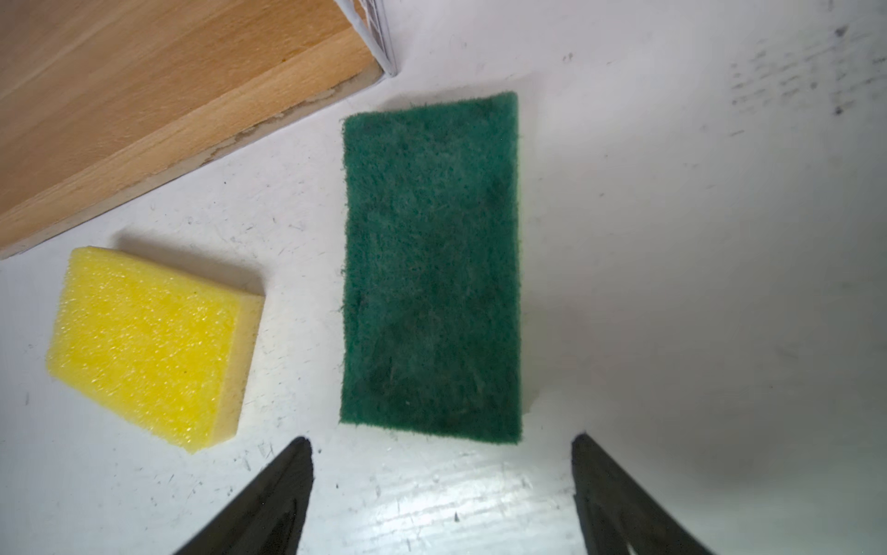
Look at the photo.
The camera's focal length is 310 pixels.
If a sheet slid horizontally across the camera's lens and covered the dark green sponge at pixel [432, 282] before the yellow sponge at pixel [152, 343], which side did it come in from, right or left?

right

If the image were rotated 180 degrees, which side of the yellow sponge at pixel [152, 343] would the dark green sponge at pixel [432, 282] be on, left or right?

left

